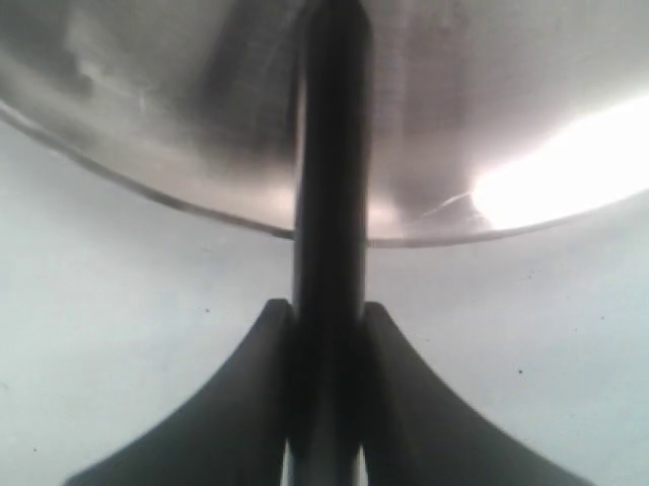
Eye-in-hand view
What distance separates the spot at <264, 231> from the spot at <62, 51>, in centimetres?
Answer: about 6.6 centimetres
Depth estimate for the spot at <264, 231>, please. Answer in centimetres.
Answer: about 14.4 centimetres
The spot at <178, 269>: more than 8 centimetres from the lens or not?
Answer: yes
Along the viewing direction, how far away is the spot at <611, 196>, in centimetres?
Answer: about 14.6 centimetres
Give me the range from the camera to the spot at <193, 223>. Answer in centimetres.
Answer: about 14.1 centimetres
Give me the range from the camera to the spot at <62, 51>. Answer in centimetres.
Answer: about 11.6 centimetres
